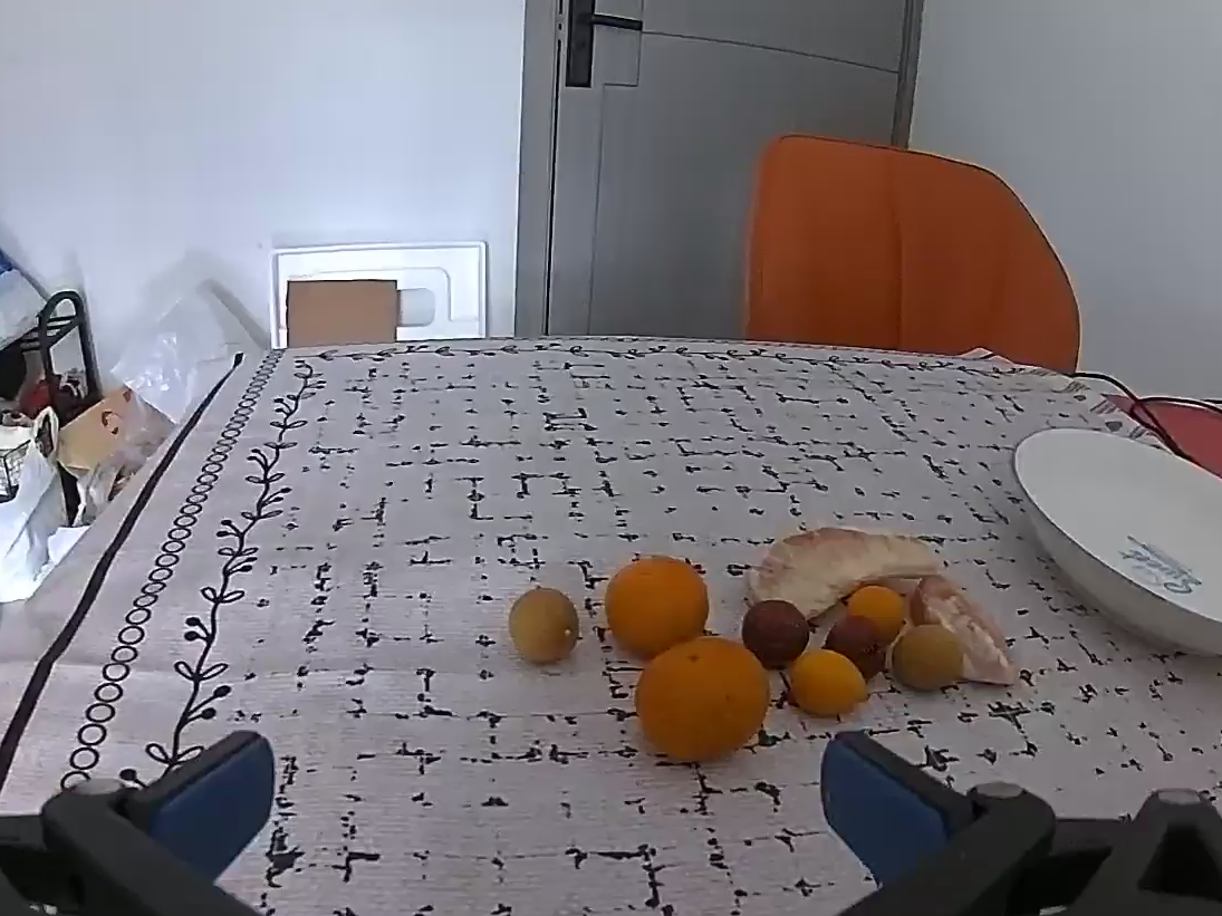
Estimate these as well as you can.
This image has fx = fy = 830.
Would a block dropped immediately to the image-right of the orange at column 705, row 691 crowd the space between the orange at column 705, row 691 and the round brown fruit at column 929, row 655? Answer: yes
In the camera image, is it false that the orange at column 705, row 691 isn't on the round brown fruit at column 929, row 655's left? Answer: yes
